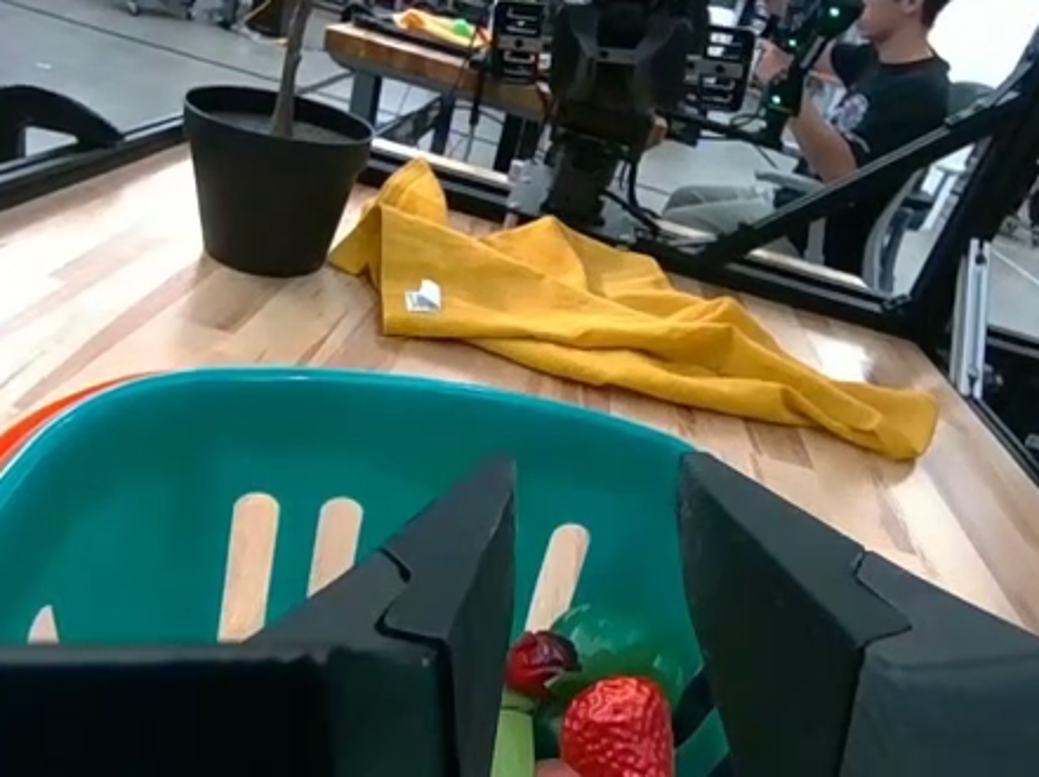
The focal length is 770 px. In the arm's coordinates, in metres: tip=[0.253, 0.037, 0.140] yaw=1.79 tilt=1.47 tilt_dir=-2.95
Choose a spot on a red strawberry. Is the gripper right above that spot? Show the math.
Red strawberry: pixel (616, 726)
Spot straight below the gripper: below the picture
Offset right in the picture: about 0.039 m
Offset up in the picture: about 0.050 m
Picture right, in the arm's axes = (cos(yaw), sin(yaw)) = (cos(1.79), sin(1.79)) = (-0.217, 0.976)
Picture up, in the arm's axes = (-sin(yaw), cos(yaw)) = (-0.976, -0.217)
Move = offset right * picture right + offset up * picture up = 0.039 * (-0.217, 0.976) + 0.050 * (-0.976, -0.217) = (-0.057, 0.027) m
Goal = tip + move = (0.253, 0.037) + (-0.057, 0.027) = (0.196, 0.064) m
Length of the move = sqrt((-0.057)^2 + 0.027^2) = 0.063 m
Lined up (within 0.02 m)? 0.063 >= 0.02, so no
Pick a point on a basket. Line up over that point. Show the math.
Basket: pixel (192, 502)
Spot straight below the gripper: below the picture
Offset right in the picture: about -0.093 m
Offset up in the picture: about 0.100 m
Picture right, in the arm's axes = (cos(yaw), sin(yaw)) = (cos(1.79), sin(1.79)) = (-0.217, 0.976)
Picture up, in the arm's axes = (-sin(yaw), cos(yaw)) = (-0.976, -0.217)
Move = offset right * picture right + offset up * picture up = -0.093 * (-0.217, 0.976) + 0.100 * (-0.976, -0.217) = (-0.077, -0.112) m
Goal = tip + move = (0.253, 0.037) + (-0.077, -0.112) = (0.176, -0.075) m
Length of the move = sqrt((-0.077)^2 + (-0.112)^2) = 0.136 m
Lined up to begin with (within 0.02 m)? 0.136 >= 0.02, so no
